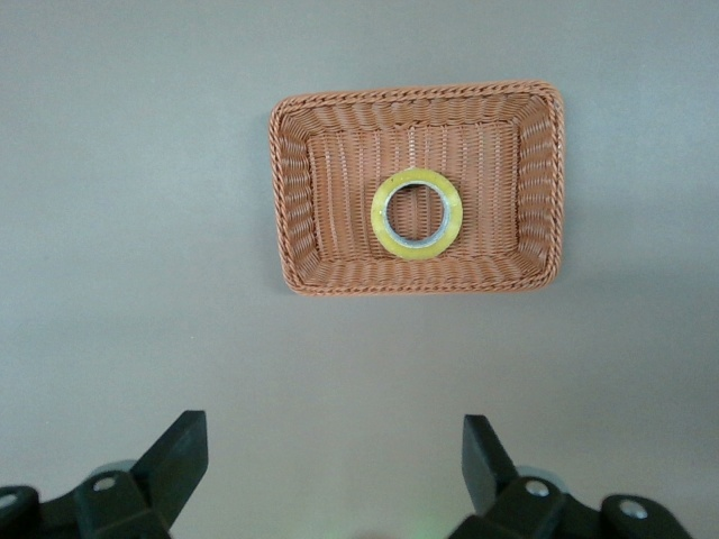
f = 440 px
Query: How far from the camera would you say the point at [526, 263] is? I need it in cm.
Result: It's roughly 55.5 cm from the lens.
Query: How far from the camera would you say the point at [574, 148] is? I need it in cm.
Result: It's roughly 55.6 cm from the lens.
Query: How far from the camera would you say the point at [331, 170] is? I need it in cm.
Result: It's roughly 58.0 cm from the lens.
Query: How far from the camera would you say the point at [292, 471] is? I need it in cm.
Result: It's roughly 68.0 cm from the lens.
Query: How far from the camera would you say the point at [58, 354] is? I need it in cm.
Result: It's roughly 67.0 cm from the lens.
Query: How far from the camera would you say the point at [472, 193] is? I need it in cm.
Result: It's roughly 57.3 cm from the lens.
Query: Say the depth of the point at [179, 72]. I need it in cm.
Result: About 57.3 cm.
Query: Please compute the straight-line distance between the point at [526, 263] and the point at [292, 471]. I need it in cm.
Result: They're about 47.1 cm apart.
